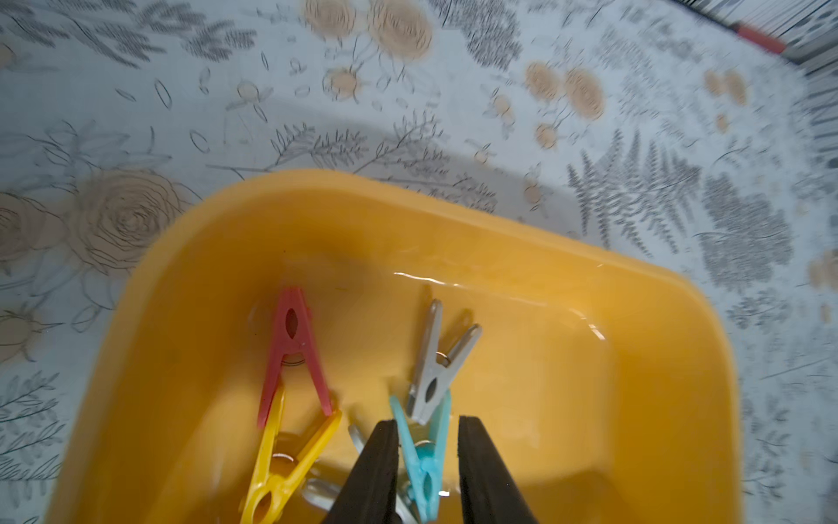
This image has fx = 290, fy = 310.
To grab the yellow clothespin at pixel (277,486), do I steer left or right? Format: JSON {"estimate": "left"}
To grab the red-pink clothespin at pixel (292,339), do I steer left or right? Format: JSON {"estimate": "left"}
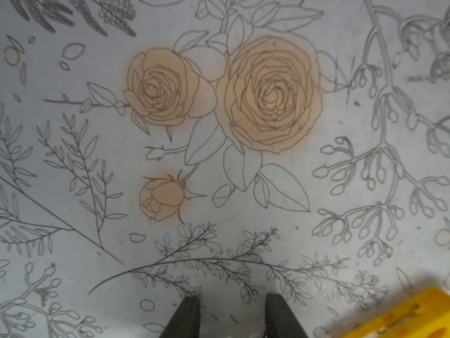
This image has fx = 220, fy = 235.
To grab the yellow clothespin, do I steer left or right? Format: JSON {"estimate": "right"}
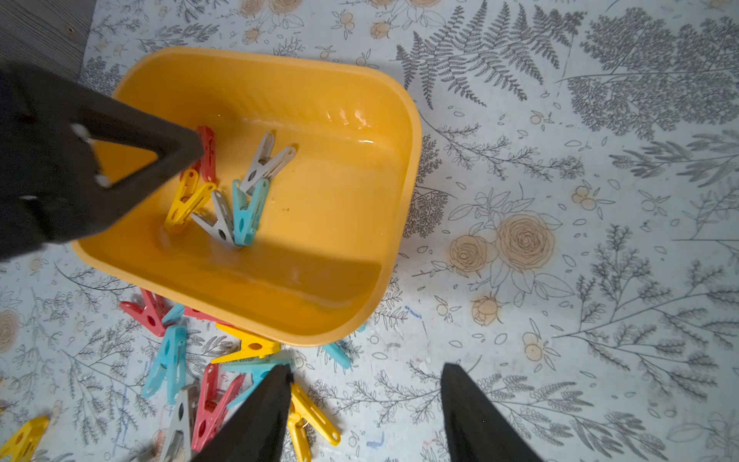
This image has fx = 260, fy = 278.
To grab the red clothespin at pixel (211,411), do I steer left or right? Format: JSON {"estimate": "left"}
